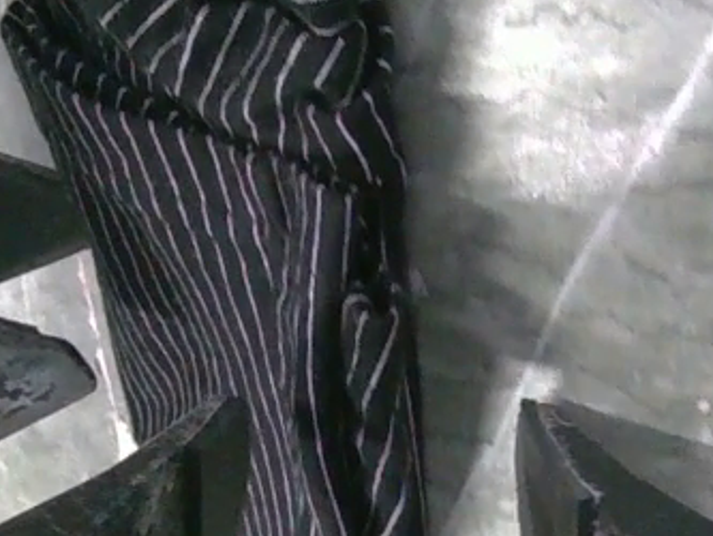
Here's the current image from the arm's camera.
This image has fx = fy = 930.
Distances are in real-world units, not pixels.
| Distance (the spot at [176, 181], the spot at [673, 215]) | 9.1 centimetres. |
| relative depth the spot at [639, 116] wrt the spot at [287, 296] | -4.9 centimetres. |
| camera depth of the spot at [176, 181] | 17.1 centimetres. |
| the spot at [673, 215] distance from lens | 11.9 centimetres. |
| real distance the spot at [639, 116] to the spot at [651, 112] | 0.2 centimetres. |
